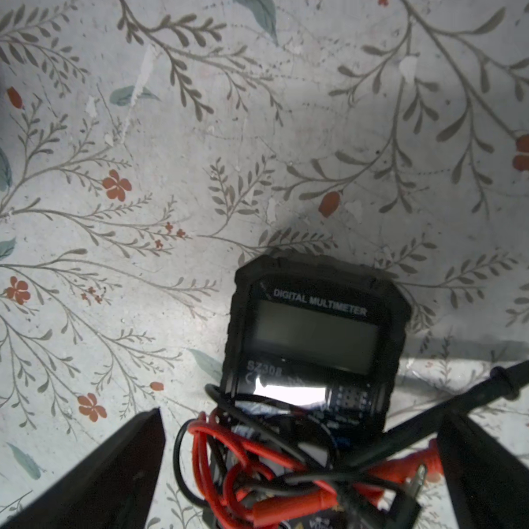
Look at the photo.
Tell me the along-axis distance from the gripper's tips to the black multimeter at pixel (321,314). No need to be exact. I'd say 3 cm.
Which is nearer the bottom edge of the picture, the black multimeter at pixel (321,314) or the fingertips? The fingertips are closer to the bottom edge than the black multimeter at pixel (321,314).
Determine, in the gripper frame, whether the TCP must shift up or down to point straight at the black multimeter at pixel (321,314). It's up in the gripper's frame.
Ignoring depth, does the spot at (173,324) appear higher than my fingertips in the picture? Yes.
